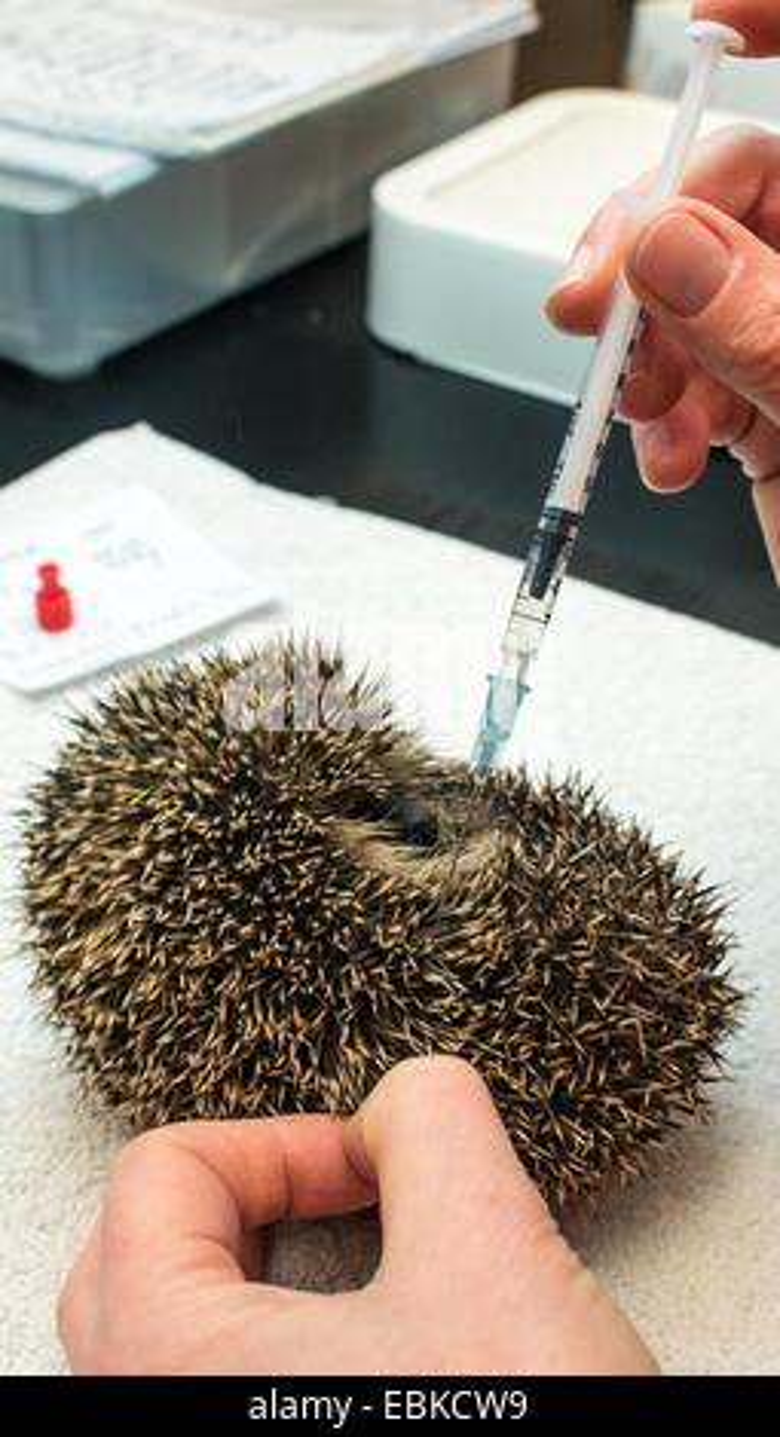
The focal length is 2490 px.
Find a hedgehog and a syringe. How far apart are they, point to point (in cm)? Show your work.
Hedgehog: pixel (359, 921), depth ~ 42.7 cm
Syringe: pixel (588, 432), depth ~ 47.6 cm
Offset in the image plane ~ 9.9 cm
Depth offset = 47.6 - 42.7 = 4.9 cm
Total distance = sqrt(offset in the image plane**2 + depth offset**2) = sqrt(9.9**2 + 4.9**2) = 11.0 cm
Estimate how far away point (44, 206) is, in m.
0.678
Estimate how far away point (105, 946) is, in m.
0.432
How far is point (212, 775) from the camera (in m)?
0.436
